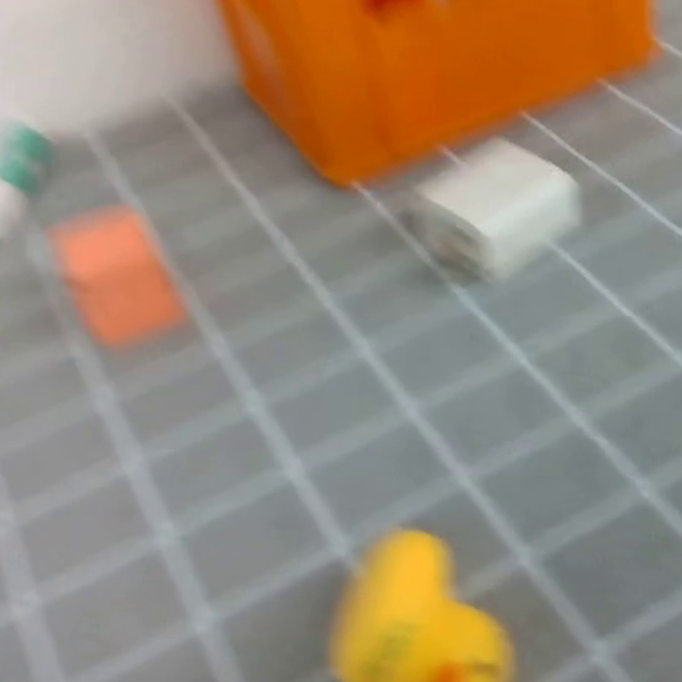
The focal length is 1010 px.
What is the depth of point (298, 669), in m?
0.31
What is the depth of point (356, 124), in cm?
47.9
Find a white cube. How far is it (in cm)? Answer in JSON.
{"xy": [493, 211], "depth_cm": 42.0}
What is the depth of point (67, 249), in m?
0.42
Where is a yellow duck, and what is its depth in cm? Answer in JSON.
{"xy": [405, 637], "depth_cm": 26.7}
